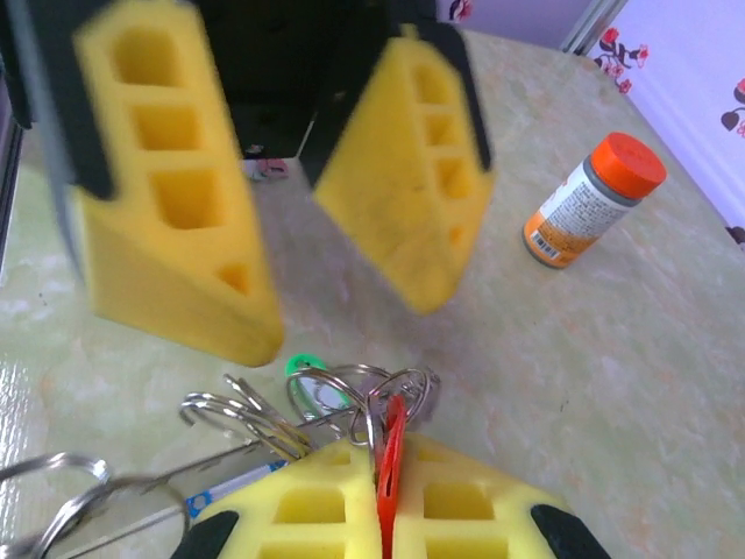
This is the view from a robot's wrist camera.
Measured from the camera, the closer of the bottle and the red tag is the red tag.
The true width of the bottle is 4.7 cm.
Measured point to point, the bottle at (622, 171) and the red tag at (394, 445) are 30.9 cm apart.
